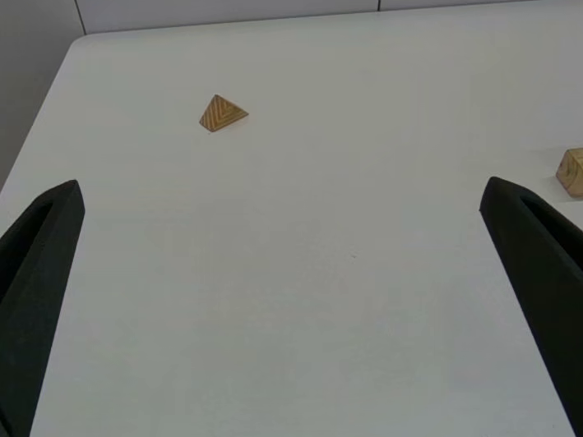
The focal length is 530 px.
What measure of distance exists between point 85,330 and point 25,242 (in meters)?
0.301

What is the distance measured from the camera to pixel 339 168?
49.3 cm

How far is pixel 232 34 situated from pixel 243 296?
1.381 ft

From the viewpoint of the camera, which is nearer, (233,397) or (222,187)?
(233,397)

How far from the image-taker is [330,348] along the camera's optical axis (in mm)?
362

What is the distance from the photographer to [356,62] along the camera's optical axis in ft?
2.062

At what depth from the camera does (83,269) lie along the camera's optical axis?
1.342 feet

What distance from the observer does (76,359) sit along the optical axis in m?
0.353

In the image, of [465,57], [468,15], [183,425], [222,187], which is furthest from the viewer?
[468,15]

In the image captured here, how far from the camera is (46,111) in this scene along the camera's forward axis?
1.866 ft

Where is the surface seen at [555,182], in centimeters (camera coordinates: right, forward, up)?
(22.8, 47.7, 3.1)

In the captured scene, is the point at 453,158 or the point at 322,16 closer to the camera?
the point at 453,158

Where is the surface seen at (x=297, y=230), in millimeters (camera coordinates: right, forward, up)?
(4, 438, -10)

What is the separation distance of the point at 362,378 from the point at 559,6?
0.618 metres

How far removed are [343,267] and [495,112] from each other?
0.863ft

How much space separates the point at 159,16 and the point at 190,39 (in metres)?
0.062

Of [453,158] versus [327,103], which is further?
[327,103]

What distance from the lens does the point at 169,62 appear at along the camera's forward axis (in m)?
0.638

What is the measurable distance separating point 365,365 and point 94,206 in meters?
0.270

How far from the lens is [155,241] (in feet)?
1.413

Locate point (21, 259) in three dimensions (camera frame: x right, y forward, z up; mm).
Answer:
(-49, 93, -8)

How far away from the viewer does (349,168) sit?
492 mm

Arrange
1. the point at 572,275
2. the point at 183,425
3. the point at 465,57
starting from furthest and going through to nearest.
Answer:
1. the point at 465,57
2. the point at 183,425
3. the point at 572,275
